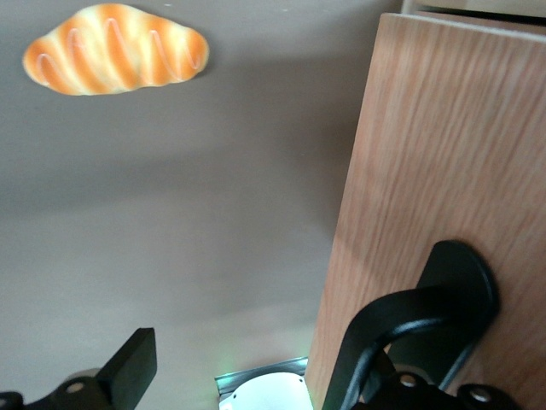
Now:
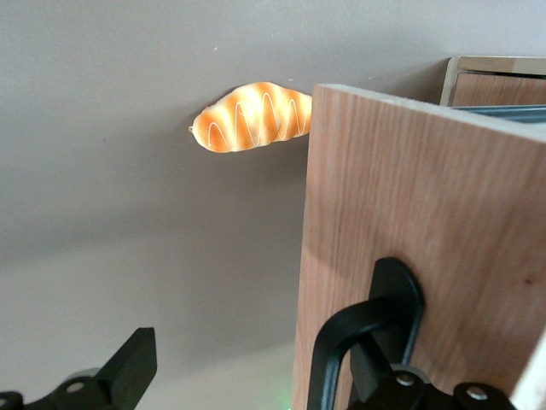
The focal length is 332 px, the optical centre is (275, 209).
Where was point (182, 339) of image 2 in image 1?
[79, 299]
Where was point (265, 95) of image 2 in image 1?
[110, 21]
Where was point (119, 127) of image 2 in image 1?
out of view
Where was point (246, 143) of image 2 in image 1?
[96, 86]
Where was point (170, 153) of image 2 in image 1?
[15, 90]
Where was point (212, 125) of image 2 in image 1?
[43, 58]
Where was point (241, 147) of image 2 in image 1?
[92, 90]
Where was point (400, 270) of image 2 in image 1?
moved
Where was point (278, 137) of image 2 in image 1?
[143, 82]
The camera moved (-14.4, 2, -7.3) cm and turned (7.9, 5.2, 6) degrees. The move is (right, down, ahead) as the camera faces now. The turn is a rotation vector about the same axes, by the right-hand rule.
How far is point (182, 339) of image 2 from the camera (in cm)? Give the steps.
Match in image 1: (79, 299)
Lens distortion: small
Corrected for the turn = (79, 299) rotated by (-7.9, -5.2, -6) degrees = (38, 382)
Parallax in x = 38 - 182 = -144 px
Pixels from centre = 38 - 275 = -237 px
Depth = (focal length · move right - pixels from centre · move ahead) / parallax = (332 · (-14.4) - (-237) · (-7.3)) / (-144) = (-4780.8 - 1730.1) / (-144) = -6510.9 / (-144) = 45.2 cm
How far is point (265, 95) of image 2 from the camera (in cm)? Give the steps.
Match in image 1: (110, 21)
Lens distortion: small
Corrected for the turn = (110, 21) rotated by (-7.9, -5.2, -6) degrees = (66, 89)
Parallax in x = 66 - 265 = -199 px
Pixels from centre = 66 - 275 = -209 px
Depth = (focal length · move right - pixels from centre · move ahead) / parallax = (332 · (-14.4) - (-209) · (-7.3)) / (-199) = (-4780.8 - 1525.7) / (-199) = -6306.5 / (-199) = 31.7 cm
